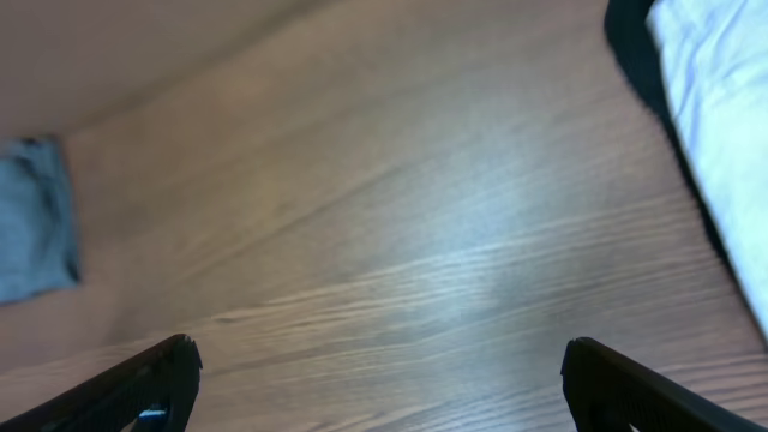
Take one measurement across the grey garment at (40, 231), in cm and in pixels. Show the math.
Physical size ≈ 25.8 cm
Endpoints: (40, 141), (40, 292)
Apparent size = 292 − 141 = 151 px
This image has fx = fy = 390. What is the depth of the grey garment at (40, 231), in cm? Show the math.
Distance from the camera = focal length × physical size ÷ apparent size = 390 × 25.8 ÷ 151 = 66.6 cm
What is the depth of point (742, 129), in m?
0.333
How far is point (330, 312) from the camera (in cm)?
49.5
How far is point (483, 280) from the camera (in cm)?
43.9
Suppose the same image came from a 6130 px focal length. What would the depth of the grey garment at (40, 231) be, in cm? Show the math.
Distance from the camera = focal length × physical size ÷ apparent size = 6130 × 25.8 ÷ 151 = 1047.4 cm
